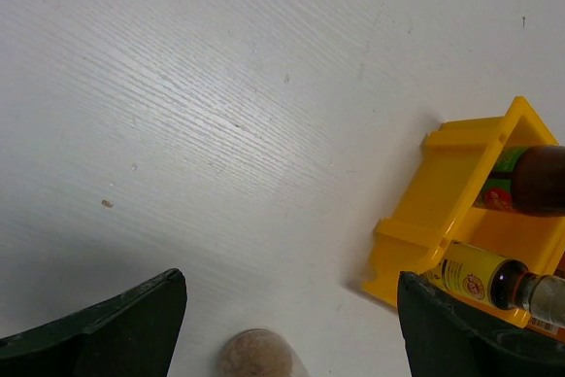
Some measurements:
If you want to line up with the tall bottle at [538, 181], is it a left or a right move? right
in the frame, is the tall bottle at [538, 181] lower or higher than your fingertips higher
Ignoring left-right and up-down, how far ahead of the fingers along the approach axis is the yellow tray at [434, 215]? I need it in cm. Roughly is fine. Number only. 11
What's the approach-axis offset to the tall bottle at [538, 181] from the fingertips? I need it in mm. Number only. 111
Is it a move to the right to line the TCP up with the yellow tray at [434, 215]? yep
